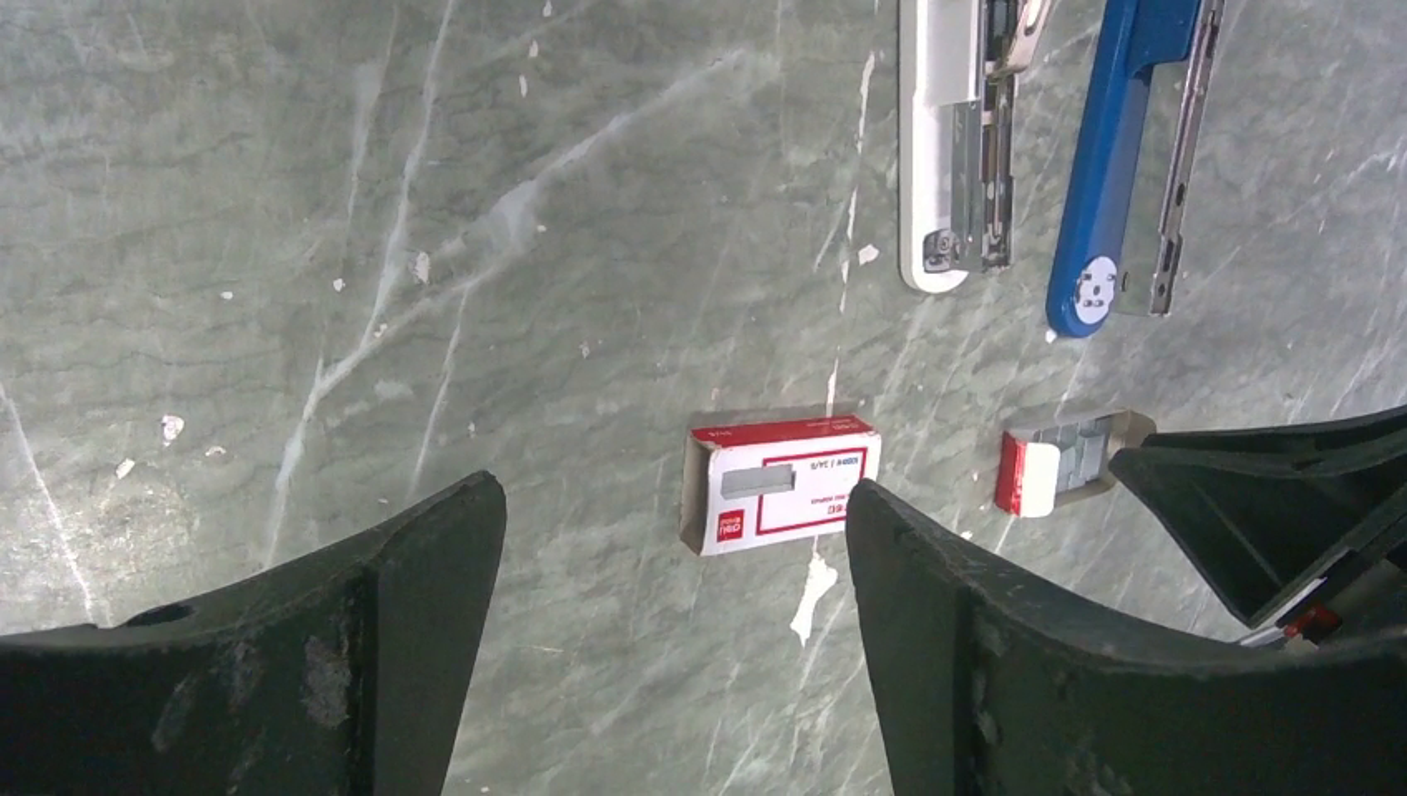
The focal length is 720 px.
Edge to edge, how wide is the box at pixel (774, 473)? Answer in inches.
Somewhere near 1.6 in.
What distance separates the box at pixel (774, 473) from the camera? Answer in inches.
The box at pixel (774, 473) sits about 9.2 in away.
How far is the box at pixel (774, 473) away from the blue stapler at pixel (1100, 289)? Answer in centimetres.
Straight line: 17.4 cm.
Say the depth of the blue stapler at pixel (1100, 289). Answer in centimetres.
I'd say 30.0 cm.
